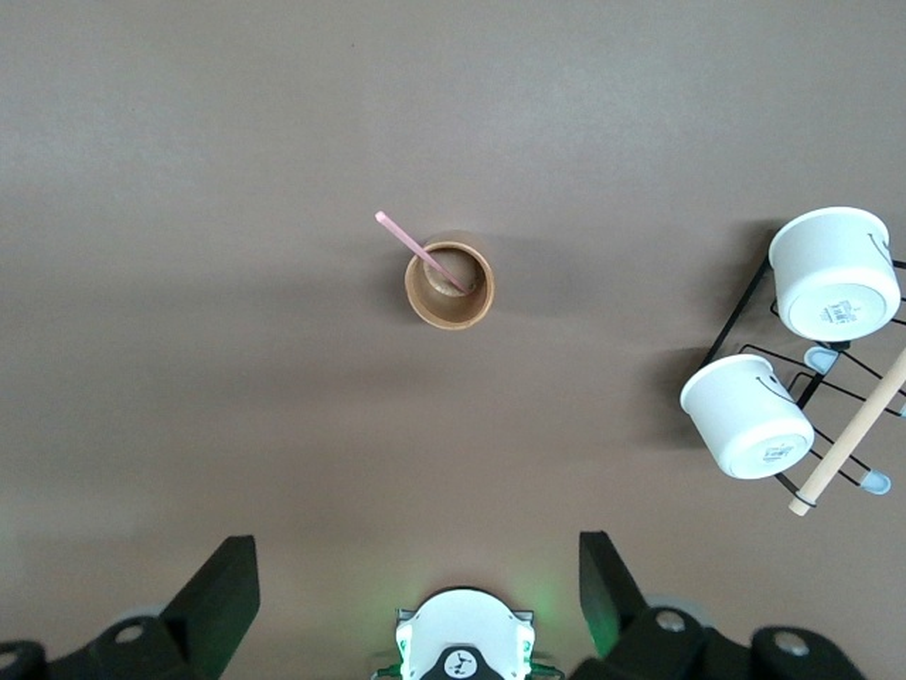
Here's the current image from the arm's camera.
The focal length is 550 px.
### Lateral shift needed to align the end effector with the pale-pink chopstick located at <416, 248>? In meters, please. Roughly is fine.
Estimate: 0.02m left.

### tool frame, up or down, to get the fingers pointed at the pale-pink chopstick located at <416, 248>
Go up.

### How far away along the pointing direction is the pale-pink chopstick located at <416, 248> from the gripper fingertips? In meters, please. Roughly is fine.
0.36m forward.

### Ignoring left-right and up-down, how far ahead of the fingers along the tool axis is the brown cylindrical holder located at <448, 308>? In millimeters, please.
Still 430mm.

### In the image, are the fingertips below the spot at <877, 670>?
No.

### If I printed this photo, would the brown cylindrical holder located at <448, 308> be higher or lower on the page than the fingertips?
The brown cylindrical holder located at <448, 308> is higher in the photo.

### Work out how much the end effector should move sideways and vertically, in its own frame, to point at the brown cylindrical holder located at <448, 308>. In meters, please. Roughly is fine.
Shift 0.01m right and 0.05m up.

